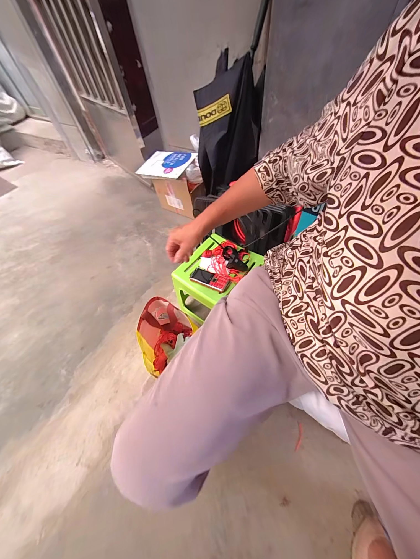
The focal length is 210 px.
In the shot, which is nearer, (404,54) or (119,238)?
(404,54)

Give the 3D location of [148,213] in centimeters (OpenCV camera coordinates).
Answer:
(-41.3, -44.1, 137.8)

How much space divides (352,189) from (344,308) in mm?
117

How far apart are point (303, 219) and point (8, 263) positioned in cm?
161.3

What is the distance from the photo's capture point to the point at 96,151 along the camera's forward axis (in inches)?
65.95

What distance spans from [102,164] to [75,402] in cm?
178.6

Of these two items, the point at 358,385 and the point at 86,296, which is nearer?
the point at 358,385

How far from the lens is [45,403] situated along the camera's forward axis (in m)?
0.775

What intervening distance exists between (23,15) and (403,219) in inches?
83.71

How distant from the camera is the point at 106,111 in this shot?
1.441 m

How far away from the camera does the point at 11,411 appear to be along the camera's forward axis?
0.783 meters

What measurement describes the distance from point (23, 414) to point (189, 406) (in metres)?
0.921

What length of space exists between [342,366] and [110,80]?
1542 mm

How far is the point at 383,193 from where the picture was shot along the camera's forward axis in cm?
17.0

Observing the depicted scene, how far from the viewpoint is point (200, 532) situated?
22.21 inches

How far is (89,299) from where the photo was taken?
1028mm

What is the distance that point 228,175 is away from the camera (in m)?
0.873

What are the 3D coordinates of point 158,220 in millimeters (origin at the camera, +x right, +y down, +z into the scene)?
(-329, -380, 1322)

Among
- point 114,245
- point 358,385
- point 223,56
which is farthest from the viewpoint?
point 114,245

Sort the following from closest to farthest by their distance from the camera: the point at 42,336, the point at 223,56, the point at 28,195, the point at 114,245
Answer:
the point at 223,56, the point at 42,336, the point at 114,245, the point at 28,195

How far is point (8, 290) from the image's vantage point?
1.121 m

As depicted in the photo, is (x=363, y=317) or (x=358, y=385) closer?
(x=363, y=317)

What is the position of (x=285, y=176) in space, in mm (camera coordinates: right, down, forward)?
(135, -184, 368)
